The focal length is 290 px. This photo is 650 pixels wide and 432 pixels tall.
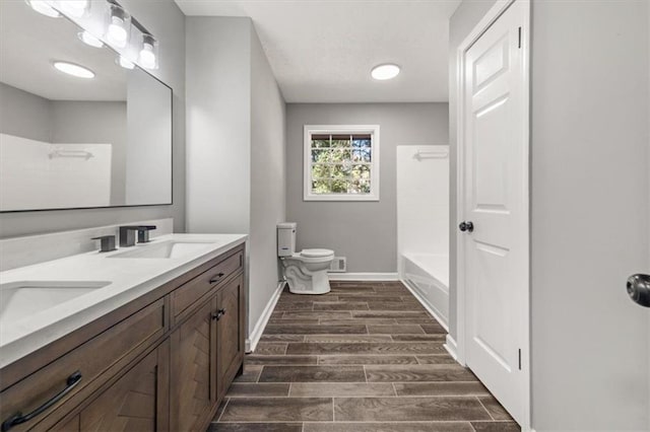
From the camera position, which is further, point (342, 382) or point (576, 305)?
point (342, 382)

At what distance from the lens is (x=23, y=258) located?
3.30 feet

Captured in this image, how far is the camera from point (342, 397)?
1568 millimetres

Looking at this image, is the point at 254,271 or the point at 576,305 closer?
the point at 576,305

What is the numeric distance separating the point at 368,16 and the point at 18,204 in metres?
2.28

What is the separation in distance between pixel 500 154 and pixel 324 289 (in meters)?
2.41

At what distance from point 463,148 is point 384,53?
4.47ft

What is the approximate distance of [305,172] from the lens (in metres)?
3.98

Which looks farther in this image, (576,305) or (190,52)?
(190,52)

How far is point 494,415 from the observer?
56.4 inches

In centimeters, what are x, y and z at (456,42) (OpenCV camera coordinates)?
(91, -120, 200)

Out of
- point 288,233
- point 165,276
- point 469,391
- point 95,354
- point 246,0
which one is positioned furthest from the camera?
point 288,233

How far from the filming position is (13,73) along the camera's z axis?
3.28 ft

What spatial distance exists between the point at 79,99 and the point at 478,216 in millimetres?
2066

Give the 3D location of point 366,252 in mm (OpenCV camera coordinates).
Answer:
(565, 496, 3977)

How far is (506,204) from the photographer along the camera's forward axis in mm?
1428

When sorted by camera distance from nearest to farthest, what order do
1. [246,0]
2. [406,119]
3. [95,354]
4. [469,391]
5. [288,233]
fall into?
[95,354] < [469,391] < [246,0] < [288,233] < [406,119]

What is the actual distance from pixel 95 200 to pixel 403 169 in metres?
3.44

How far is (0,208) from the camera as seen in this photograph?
0.96m

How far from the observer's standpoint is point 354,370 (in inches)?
71.3

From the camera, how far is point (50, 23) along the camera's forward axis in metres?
1.13

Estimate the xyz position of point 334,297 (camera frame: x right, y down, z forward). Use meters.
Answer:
(0.11, 0.91, 3.22)

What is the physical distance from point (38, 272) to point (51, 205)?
13.4 inches
